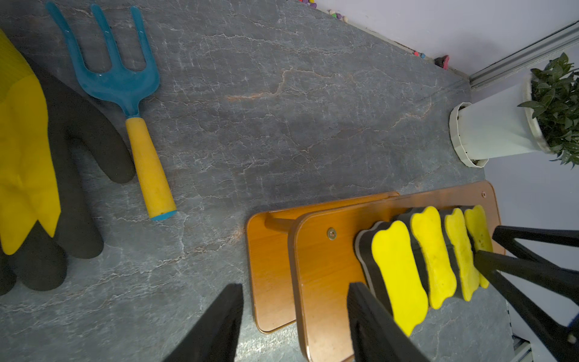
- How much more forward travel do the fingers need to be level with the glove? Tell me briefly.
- About 7.1 cm.
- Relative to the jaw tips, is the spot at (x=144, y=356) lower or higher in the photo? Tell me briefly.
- In the photo, the spot at (x=144, y=356) appears lower than the jaw tips.
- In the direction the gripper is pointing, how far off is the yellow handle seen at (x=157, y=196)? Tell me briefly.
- 11.2 cm ahead.
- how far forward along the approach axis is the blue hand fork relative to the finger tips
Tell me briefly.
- About 16.9 cm, forward only.
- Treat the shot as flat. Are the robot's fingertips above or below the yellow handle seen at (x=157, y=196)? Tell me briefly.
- The robot's fingertips appear below the yellow handle seen at (x=157, y=196) in the shot.
